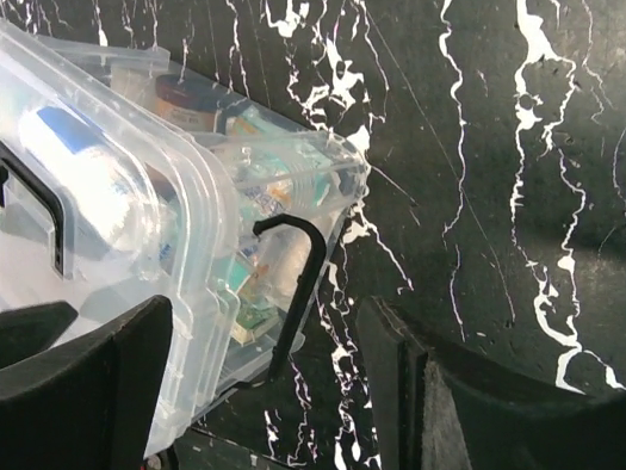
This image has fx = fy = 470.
Given the gripper's current pointing direction, how far ahead of the fingertips is the dark handle at pixel x=6, y=164, in m? Answer: 0.103 m
To grab the dark handle at pixel x=6, y=164, do I steer left or right? Answer: left
